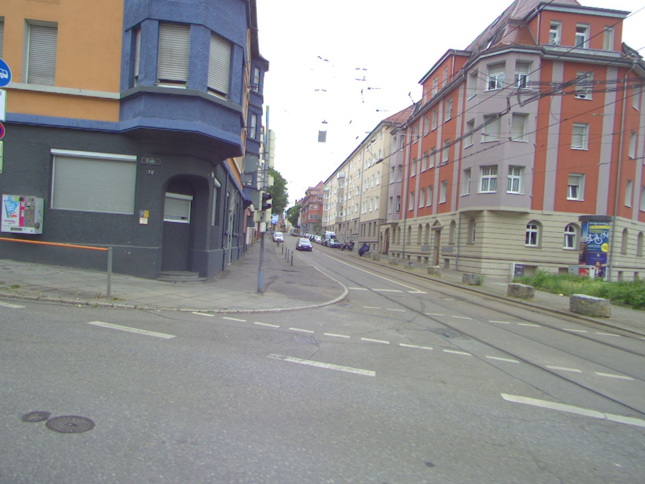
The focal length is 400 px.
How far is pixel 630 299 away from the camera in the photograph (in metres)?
15.3

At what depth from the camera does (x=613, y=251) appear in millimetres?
28364

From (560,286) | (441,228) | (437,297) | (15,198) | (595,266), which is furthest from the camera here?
(441,228)

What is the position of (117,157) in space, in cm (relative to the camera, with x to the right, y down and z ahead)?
(-609, -241, 1154)

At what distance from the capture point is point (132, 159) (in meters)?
11.6

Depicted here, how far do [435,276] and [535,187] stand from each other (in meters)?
10.1

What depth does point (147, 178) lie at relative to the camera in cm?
1165

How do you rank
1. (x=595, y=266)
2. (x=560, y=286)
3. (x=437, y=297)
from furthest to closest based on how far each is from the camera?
(x=595, y=266)
(x=560, y=286)
(x=437, y=297)

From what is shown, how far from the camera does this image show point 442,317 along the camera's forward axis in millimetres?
10703

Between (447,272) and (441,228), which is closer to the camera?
(447,272)

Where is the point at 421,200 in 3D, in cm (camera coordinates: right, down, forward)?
(940, -384, 3901)

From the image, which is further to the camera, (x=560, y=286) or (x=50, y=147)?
(x=560, y=286)

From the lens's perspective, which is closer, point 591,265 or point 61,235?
point 61,235

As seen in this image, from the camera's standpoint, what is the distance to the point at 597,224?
77.9 feet

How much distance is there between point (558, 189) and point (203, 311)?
2735cm

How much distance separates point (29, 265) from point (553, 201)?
29469 millimetres

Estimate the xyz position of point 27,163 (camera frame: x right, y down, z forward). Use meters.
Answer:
(-8.63, -2.22, 11.21)

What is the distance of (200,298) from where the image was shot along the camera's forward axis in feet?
32.7

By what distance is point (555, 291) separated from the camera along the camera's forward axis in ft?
61.0

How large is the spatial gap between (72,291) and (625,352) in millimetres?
11624

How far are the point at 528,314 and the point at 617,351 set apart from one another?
421 cm

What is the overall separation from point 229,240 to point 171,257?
24.6ft

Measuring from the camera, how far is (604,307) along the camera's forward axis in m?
12.4
